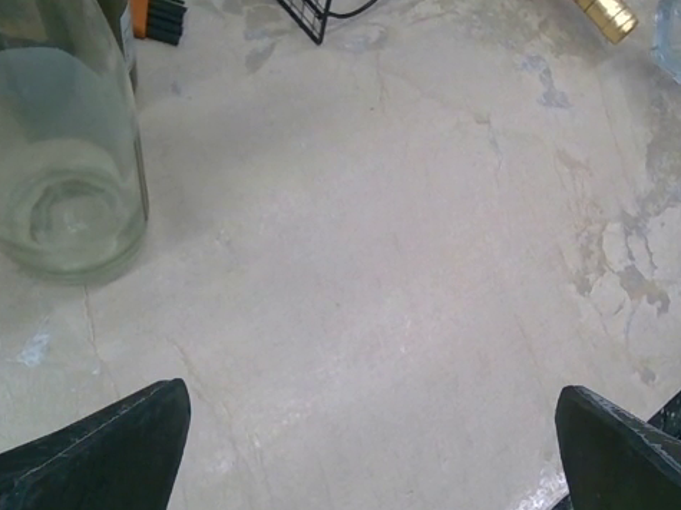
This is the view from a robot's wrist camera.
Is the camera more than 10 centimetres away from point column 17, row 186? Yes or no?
Yes.
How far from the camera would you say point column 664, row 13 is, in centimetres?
~51.3 centimetres.
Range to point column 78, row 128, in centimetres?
~25.7 centimetres.
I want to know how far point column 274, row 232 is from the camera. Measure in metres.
~0.412 metres.
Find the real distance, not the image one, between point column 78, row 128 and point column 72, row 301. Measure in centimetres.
~14.4 centimetres.
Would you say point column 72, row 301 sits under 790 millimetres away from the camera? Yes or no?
Yes.
